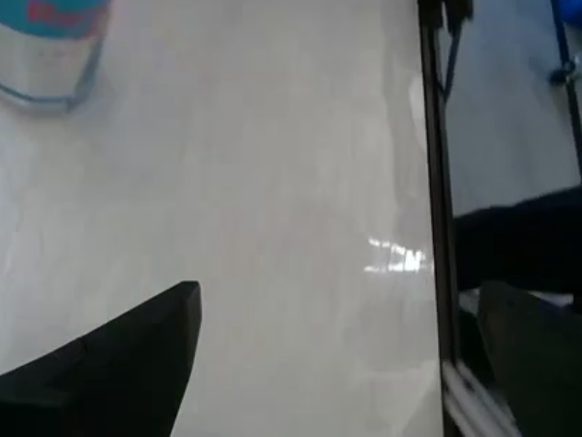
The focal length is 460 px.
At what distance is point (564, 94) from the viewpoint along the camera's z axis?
7.014 ft

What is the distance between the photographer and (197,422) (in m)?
0.230

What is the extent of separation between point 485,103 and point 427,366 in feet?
5.793

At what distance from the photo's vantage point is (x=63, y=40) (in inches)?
6.97

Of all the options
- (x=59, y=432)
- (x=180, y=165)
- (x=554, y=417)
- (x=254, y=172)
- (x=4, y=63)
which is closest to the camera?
(x=59, y=432)

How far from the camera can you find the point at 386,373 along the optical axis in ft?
0.948

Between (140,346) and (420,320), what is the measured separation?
10.47 inches

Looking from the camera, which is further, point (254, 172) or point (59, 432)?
point (254, 172)

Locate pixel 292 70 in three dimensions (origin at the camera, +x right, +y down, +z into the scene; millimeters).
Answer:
(1, -100, 311)

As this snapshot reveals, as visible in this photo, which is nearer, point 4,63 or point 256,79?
point 4,63

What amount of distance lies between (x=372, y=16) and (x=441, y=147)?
0.117 metres

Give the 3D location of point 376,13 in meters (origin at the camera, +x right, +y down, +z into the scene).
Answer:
(0.068, -0.163, 0.364)

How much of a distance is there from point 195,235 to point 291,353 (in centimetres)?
8.6

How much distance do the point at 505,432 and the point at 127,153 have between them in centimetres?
27.5

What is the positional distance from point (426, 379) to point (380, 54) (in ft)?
0.786

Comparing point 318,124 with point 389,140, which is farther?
point 389,140

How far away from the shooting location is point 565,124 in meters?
2.082

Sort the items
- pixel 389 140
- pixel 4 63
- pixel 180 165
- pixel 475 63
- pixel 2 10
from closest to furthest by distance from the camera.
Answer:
pixel 2 10, pixel 4 63, pixel 180 165, pixel 389 140, pixel 475 63

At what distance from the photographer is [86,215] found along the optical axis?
0.228m

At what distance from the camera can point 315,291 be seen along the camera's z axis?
0.279 meters

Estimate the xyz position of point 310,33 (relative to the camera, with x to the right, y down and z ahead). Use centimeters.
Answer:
(1.4, -13.1, 32.6)

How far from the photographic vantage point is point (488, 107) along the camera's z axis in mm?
1832

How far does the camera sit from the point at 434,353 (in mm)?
311
